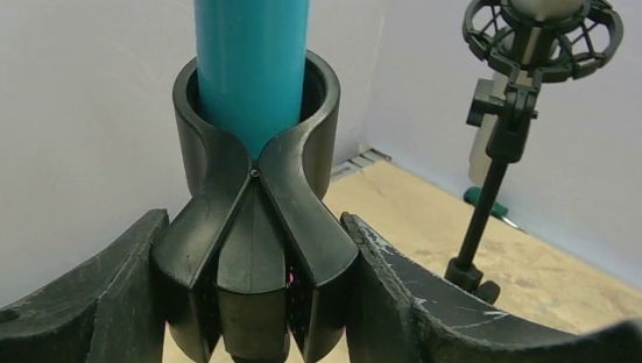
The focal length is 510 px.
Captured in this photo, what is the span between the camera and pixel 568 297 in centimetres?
59.8

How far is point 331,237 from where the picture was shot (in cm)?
11.8

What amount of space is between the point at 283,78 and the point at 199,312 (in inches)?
2.70

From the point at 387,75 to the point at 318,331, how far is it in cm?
72.1

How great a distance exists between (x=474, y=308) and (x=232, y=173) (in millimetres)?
71

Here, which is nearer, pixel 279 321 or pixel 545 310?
pixel 279 321

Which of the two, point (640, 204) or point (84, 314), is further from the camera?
point (640, 204)

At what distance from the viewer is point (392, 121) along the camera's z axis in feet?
2.710

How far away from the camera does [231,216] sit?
0.123m

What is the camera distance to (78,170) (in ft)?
1.624

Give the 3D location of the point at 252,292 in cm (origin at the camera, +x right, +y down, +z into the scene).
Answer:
(-1.5, 2.4, 11.0)

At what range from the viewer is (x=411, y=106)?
2.595 feet

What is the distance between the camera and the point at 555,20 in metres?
0.320

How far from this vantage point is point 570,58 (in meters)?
0.326

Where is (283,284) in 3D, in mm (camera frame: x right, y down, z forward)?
(-9, 23, 112)

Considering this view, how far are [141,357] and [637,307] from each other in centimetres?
63.6

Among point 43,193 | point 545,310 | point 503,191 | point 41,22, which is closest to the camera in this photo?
point 41,22

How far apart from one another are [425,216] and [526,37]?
0.391 meters

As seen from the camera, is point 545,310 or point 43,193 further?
point 545,310

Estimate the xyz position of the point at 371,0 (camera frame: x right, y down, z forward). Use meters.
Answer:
(0.070, -0.258, 0.724)

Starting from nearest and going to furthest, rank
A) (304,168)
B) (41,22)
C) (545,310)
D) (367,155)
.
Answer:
(304,168) → (41,22) → (545,310) → (367,155)

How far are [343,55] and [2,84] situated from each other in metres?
0.462

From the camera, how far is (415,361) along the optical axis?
81mm
